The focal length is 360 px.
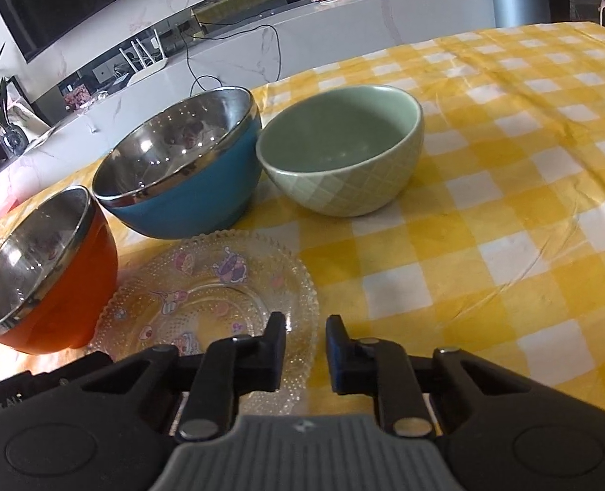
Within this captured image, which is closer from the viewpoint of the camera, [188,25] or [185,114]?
[185,114]

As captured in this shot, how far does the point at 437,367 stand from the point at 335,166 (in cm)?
17.6

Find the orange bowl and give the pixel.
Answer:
[45, 269]

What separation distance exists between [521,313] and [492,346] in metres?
0.021

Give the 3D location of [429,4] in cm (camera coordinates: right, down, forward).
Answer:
(49.1, -93.1, 112.7)

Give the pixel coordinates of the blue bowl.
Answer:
[181,167]

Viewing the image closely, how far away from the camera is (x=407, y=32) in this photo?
120.6 cm

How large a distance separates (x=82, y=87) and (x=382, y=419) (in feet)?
6.519

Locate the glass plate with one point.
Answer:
(216, 298)

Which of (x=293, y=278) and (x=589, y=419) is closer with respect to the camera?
(x=589, y=419)

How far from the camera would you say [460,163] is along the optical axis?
8.63 inches

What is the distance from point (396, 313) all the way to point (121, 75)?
174.6cm

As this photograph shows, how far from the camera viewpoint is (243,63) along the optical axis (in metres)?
1.268

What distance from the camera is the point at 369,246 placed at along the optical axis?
0.198 meters

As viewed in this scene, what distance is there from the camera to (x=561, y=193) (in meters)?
0.175

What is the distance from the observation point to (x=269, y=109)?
1.193ft

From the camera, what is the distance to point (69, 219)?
22.1 cm

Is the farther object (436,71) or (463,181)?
(436,71)

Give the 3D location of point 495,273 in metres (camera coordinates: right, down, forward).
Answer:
(0.094, 0.014, 0.160)

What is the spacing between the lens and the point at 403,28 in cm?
119.7
